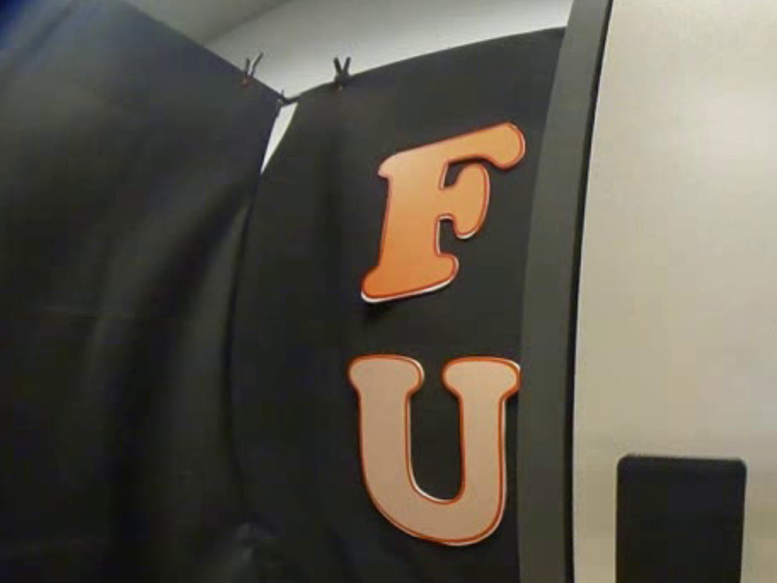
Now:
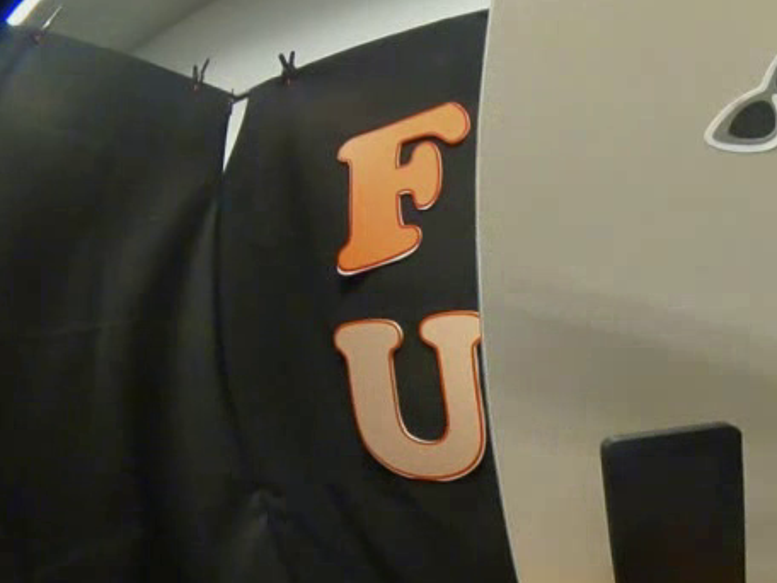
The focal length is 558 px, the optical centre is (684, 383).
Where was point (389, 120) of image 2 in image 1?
[438, 137]
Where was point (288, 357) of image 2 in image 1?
[298, 382]
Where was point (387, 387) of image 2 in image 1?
[400, 433]
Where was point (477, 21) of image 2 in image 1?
[544, 43]
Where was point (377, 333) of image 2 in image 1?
[396, 371]
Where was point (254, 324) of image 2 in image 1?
[269, 343]
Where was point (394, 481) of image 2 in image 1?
[396, 536]
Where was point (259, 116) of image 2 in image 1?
[305, 122]
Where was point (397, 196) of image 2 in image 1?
[437, 221]
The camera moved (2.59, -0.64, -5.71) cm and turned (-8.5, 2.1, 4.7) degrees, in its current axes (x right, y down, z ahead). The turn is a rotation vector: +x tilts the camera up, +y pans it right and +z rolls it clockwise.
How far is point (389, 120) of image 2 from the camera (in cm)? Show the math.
Same point in image 1: (438, 137)
Lens distortion: too large to triangulate
Depth ≈ 67.1 cm
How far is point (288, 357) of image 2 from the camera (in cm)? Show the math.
Same point in image 1: (298, 382)
Lens distortion: too large to triangulate
Depth ≈ 69.8 cm
